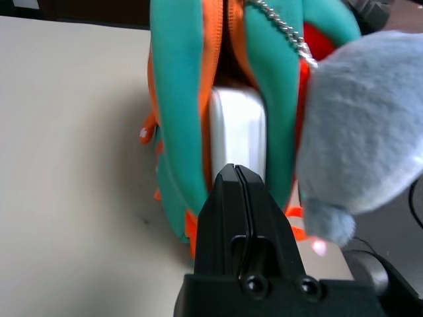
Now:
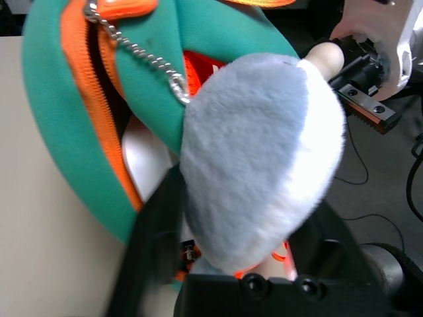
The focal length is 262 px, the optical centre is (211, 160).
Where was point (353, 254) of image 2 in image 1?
on the gripper
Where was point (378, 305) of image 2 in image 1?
on the gripper
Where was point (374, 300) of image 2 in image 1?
on the gripper
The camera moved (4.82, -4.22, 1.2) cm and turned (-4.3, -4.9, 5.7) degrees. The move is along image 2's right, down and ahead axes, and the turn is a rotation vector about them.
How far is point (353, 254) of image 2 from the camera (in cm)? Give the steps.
Same point in image 1: it moves with the camera, so can't triangulate
Depth by eye ≈ 7.5 cm
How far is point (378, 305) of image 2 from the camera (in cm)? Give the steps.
Same point in image 1: it moves with the camera, so can't triangulate
Depth by eye ≈ 6.0 cm
